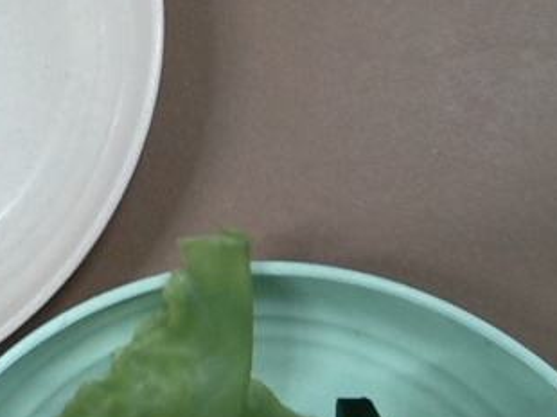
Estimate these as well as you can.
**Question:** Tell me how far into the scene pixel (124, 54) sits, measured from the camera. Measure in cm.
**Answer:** ~18.4 centimeters.

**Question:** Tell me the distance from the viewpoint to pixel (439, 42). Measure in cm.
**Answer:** ~20.2 centimeters.

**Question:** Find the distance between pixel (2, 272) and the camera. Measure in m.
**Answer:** ~0.180 meters.

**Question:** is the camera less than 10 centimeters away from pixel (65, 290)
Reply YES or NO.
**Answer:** NO.

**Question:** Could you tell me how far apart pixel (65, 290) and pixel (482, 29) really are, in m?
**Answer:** ~0.139 meters.

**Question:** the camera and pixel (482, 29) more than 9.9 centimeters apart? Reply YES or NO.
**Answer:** YES.

